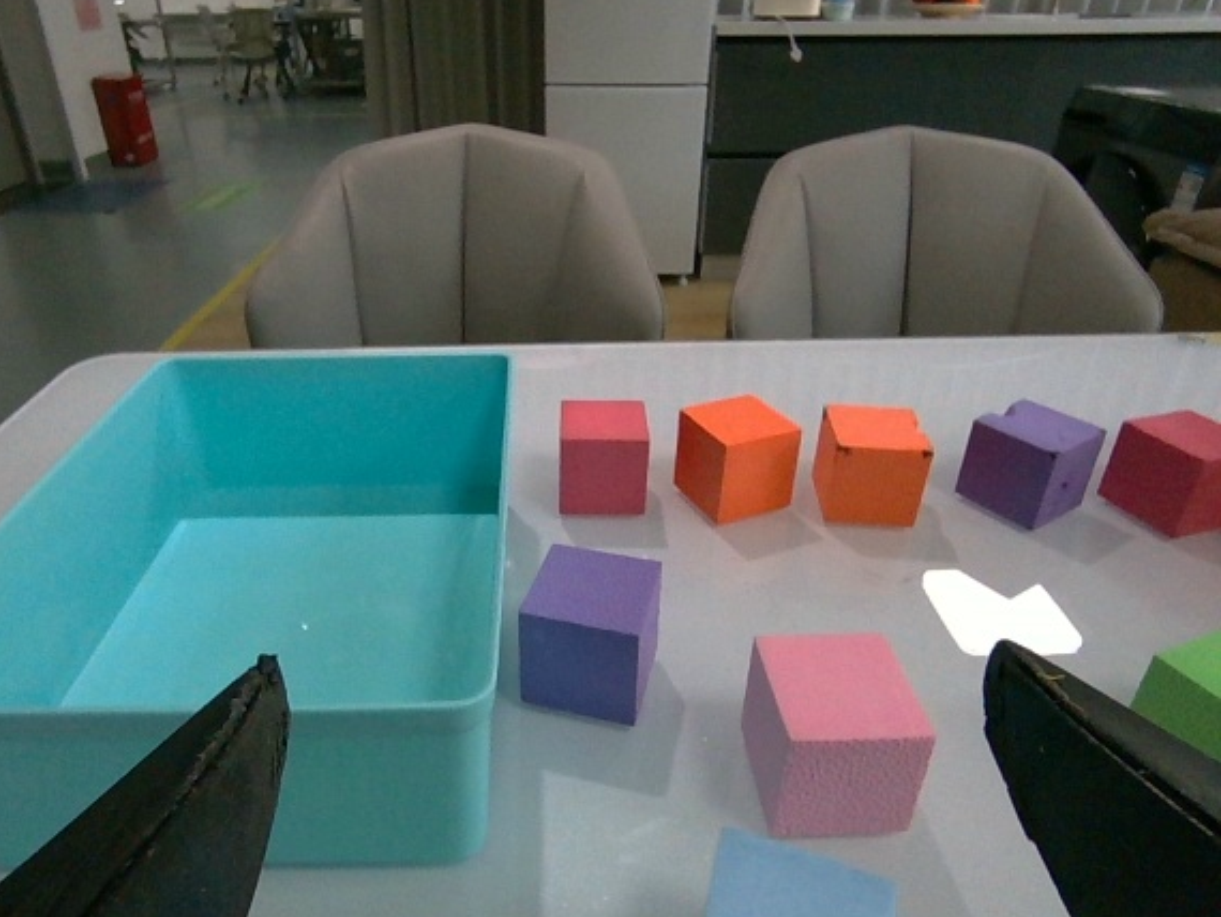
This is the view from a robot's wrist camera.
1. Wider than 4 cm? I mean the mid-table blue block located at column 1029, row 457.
yes
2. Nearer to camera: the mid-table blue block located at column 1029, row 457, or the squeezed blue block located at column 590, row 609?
the squeezed blue block
